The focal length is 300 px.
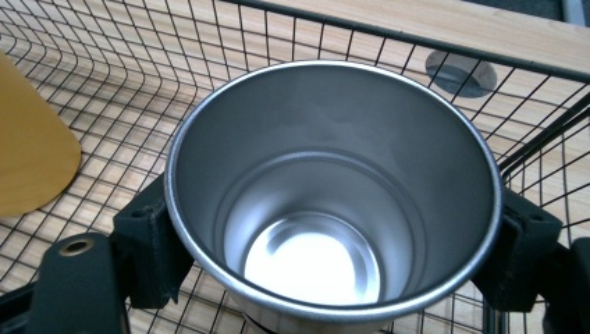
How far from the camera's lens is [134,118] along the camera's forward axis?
0.189 m

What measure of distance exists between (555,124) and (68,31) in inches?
12.42

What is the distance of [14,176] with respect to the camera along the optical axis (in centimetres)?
13.5

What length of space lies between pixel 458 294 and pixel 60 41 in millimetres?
305

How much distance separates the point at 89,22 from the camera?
23.2 centimetres

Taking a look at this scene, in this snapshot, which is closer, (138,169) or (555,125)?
(555,125)

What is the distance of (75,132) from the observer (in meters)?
0.184

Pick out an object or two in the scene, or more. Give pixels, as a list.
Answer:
- round grey cable port [459, 71]
- round open-topped metal cup [334, 188]

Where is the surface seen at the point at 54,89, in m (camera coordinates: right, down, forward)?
(-0.159, -0.051, 0.200)

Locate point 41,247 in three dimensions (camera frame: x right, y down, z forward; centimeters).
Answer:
(-12.8, 4.1, 15.1)

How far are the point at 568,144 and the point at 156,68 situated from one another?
0.866 feet

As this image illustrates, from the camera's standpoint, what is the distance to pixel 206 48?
22.0cm

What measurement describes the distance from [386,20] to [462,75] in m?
0.075

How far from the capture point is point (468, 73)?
0.214m

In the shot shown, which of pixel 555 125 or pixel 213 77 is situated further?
pixel 213 77

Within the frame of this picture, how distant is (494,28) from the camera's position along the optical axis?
0.238m

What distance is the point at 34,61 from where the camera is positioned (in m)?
0.210

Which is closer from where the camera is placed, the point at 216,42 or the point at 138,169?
the point at 138,169
